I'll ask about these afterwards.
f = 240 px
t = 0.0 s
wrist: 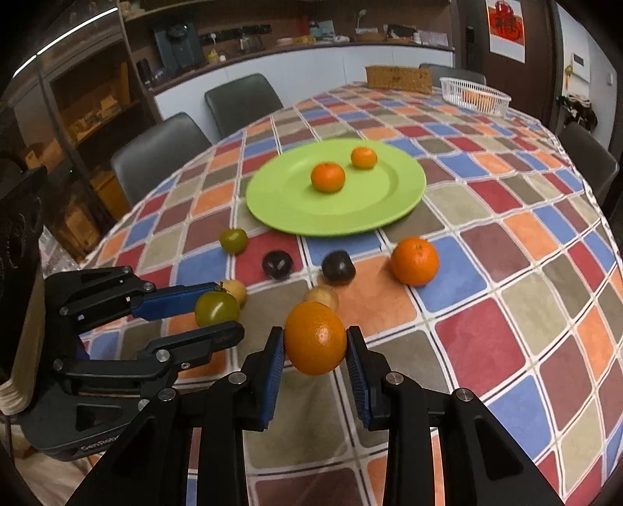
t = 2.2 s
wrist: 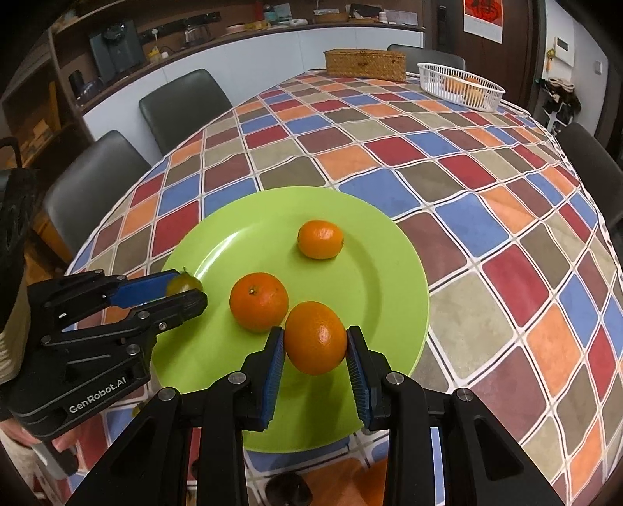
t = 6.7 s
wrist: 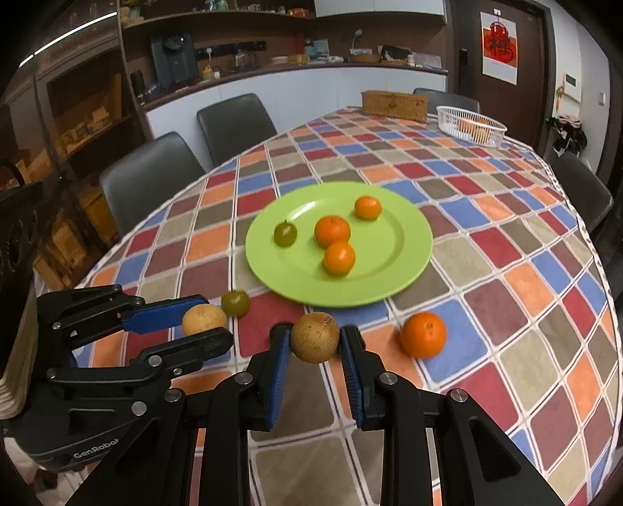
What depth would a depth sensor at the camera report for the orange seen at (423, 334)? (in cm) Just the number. 16.6
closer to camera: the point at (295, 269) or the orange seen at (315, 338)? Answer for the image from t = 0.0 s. orange seen at (315, 338)
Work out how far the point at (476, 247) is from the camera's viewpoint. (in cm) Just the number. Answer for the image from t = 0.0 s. 19.9
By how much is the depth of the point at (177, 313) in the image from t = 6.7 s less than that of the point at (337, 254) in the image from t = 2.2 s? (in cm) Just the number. 5.7
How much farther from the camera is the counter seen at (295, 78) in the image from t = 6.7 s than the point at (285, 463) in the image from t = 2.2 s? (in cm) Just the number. 107.2
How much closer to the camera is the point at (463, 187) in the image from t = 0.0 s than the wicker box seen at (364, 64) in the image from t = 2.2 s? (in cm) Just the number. 26.4
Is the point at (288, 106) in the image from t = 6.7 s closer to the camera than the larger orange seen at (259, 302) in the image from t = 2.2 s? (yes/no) no
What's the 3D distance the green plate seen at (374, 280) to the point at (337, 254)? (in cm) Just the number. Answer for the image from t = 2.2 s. 3.9
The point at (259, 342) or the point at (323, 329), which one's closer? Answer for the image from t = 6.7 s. point at (323, 329)
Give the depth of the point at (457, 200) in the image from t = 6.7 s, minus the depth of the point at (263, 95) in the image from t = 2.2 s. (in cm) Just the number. -20.5
